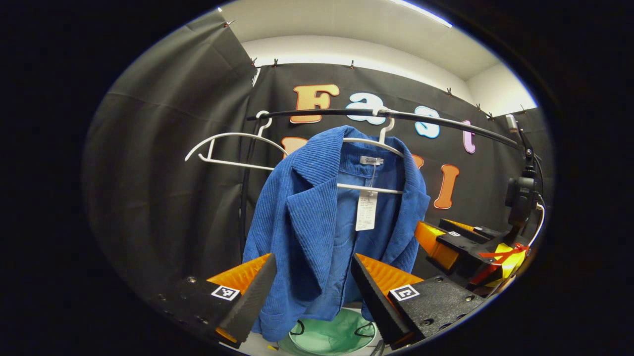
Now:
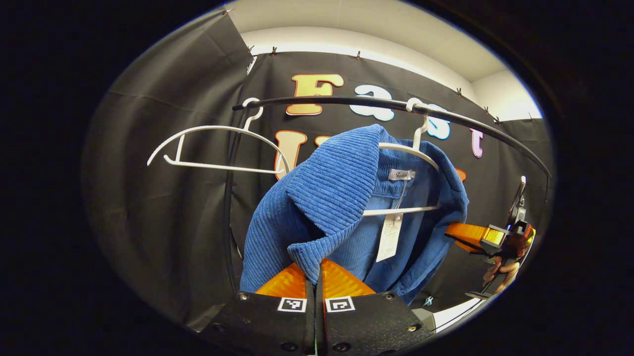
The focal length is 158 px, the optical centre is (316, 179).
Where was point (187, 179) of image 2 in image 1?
[205, 181]
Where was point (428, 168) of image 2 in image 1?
[396, 158]
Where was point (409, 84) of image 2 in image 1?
[400, 89]
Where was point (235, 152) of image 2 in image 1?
[251, 154]
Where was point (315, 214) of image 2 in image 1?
[304, 174]
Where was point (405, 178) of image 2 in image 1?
[374, 163]
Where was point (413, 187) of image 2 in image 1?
[384, 173]
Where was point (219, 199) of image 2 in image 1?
[232, 198]
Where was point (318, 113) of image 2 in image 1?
[317, 121]
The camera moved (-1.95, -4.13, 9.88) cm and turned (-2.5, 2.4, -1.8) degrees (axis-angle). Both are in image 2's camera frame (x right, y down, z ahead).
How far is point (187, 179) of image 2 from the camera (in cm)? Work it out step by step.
In image 1: (205, 181)
Lens distortion: too large to triangulate
Depth ≈ 53.6 cm
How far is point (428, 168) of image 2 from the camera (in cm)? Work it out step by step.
In image 1: (396, 158)
Lens distortion: too large to triangulate
Depth ≈ 20.5 cm
